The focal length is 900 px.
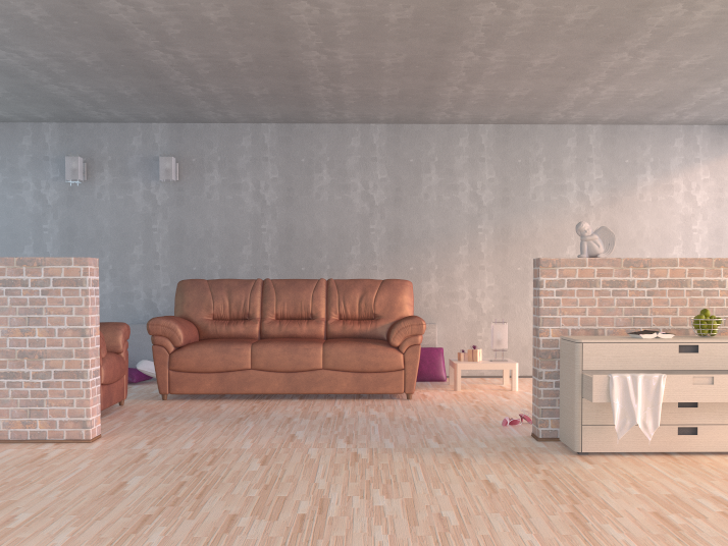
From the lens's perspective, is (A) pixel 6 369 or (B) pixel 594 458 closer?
(B) pixel 594 458

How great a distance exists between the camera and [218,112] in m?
8.30

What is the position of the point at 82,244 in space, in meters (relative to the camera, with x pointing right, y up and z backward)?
(-2.72, 0.27, -8.82)

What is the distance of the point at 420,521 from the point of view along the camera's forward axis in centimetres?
338

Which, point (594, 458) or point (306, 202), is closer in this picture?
point (594, 458)

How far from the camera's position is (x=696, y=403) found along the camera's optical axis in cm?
472

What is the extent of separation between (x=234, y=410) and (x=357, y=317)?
167cm

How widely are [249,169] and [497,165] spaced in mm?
2402

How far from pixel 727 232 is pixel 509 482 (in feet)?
18.8

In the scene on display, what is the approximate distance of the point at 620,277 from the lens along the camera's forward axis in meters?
5.16

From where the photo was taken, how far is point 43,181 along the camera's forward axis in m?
8.83

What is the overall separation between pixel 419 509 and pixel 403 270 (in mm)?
5346

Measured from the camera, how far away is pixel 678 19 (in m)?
5.39

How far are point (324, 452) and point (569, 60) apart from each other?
333 centimetres

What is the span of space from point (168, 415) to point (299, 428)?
44.4 inches

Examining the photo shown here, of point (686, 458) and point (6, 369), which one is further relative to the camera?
point (6, 369)

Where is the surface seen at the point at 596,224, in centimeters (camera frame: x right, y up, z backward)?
(228, 47, -882)

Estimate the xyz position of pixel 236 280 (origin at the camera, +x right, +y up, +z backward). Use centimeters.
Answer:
(-111, -7, -792)

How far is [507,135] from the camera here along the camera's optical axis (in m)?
8.83

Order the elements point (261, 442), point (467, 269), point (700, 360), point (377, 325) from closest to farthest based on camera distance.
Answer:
point (700, 360)
point (261, 442)
point (377, 325)
point (467, 269)

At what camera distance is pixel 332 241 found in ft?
28.9

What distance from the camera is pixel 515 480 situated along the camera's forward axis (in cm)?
410

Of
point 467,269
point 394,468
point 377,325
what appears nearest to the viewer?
point 394,468
